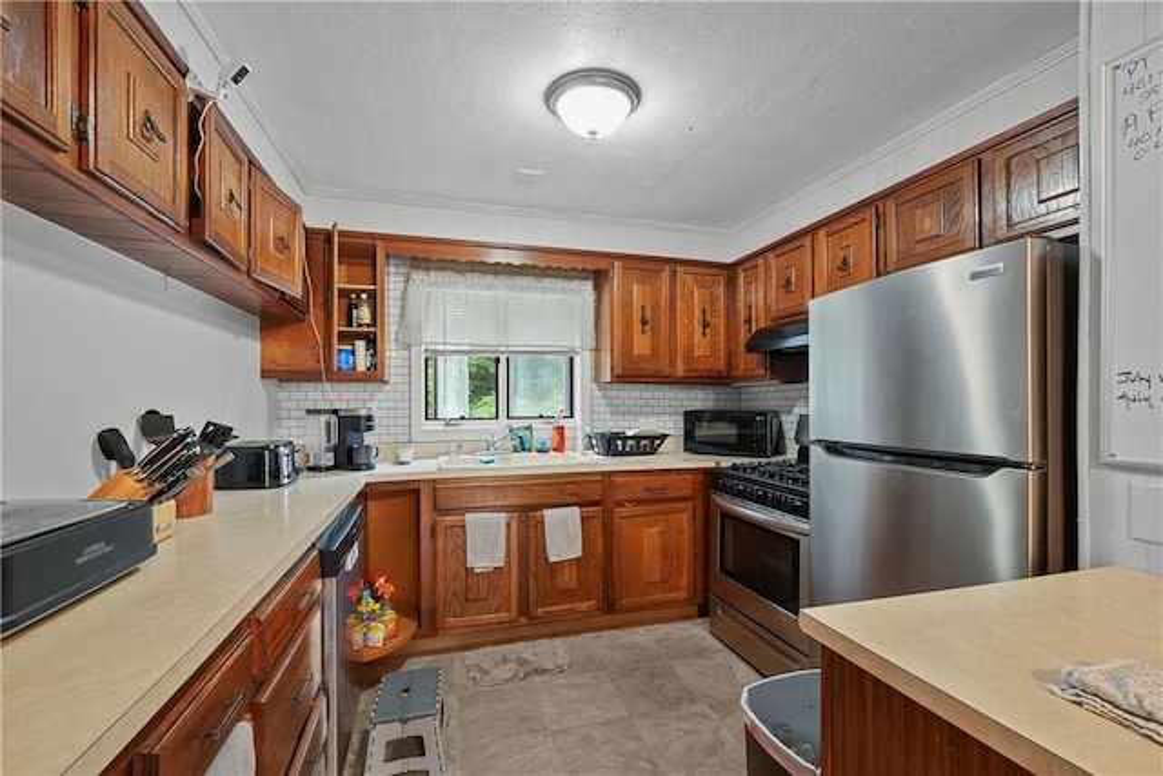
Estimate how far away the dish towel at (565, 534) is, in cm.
281.8
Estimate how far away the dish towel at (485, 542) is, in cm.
269.1
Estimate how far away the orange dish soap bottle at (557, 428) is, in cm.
349.2
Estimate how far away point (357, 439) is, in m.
2.746
